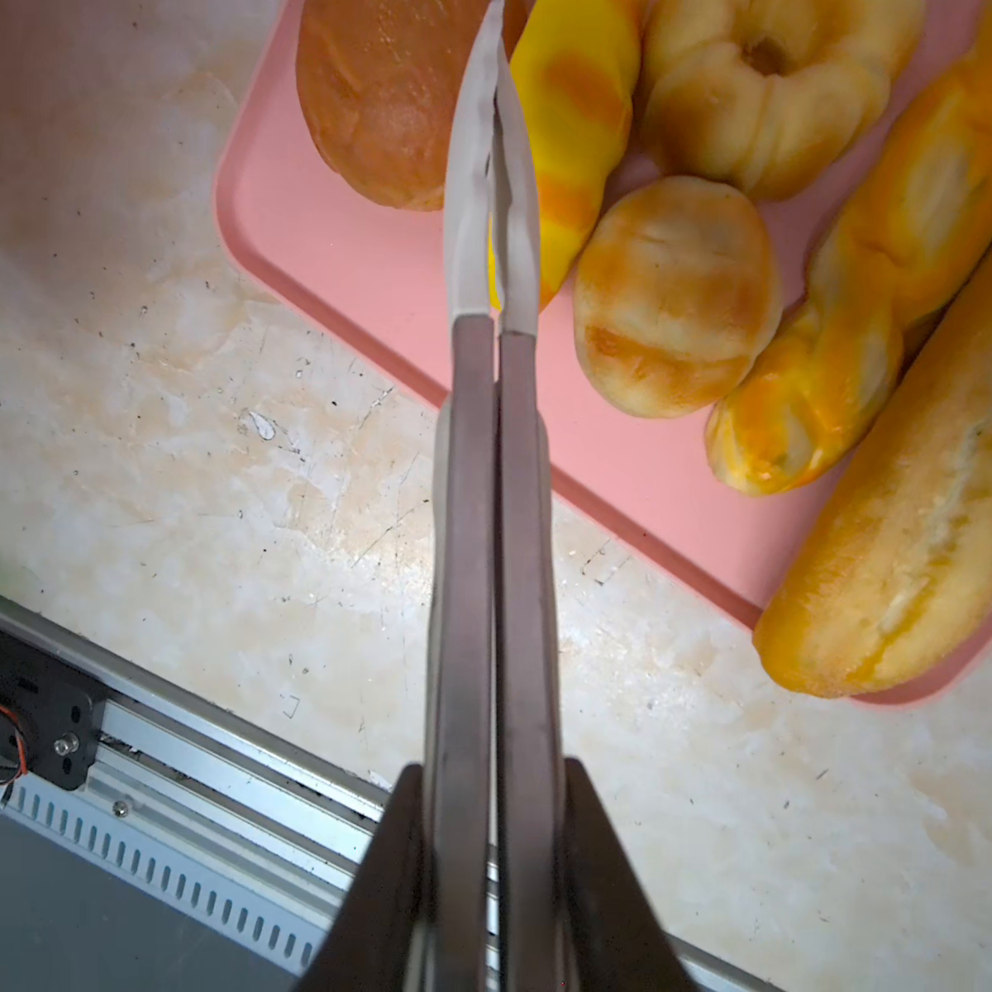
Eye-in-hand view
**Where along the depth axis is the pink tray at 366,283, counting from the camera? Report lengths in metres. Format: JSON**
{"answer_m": 0.258}

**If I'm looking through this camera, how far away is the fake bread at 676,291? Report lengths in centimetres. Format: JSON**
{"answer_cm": 19.0}

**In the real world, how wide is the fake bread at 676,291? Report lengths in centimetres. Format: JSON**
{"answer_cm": 7.1}

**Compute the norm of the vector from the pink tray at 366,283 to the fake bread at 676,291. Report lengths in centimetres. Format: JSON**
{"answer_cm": 14.0}

